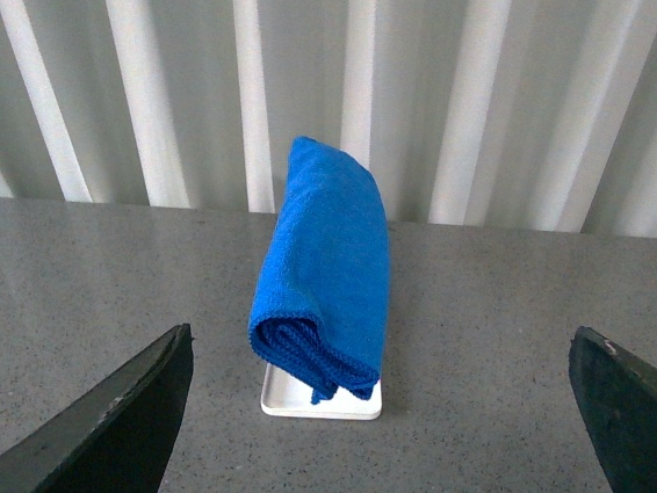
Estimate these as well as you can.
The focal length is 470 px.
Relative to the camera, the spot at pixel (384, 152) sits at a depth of 65.5 centimeters.
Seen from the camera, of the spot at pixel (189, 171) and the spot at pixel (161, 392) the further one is the spot at pixel (189, 171).
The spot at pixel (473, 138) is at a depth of 62.8 centimeters.
